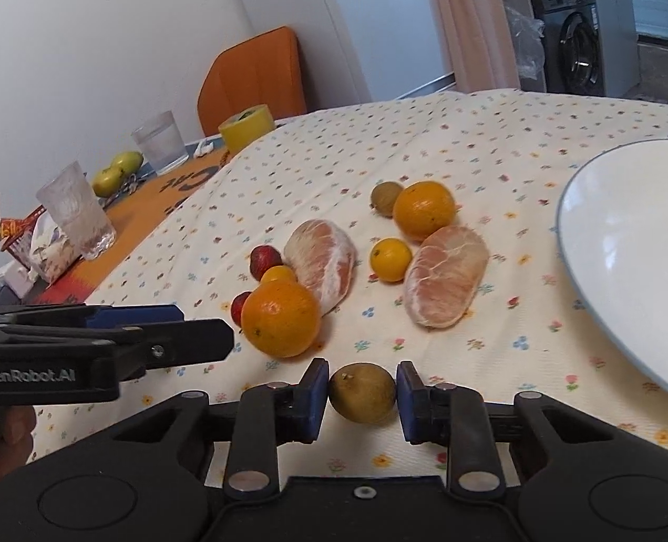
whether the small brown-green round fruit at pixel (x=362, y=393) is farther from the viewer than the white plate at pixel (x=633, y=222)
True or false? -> false
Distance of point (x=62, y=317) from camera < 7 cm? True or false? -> false
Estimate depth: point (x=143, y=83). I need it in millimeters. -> 1100 mm, roughly.
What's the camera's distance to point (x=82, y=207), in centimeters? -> Approximately 44.8 cm.
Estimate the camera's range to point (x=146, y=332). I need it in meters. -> Looks like 0.138 m.
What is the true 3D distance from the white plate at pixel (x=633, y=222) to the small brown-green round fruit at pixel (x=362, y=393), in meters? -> roughly 0.183 m
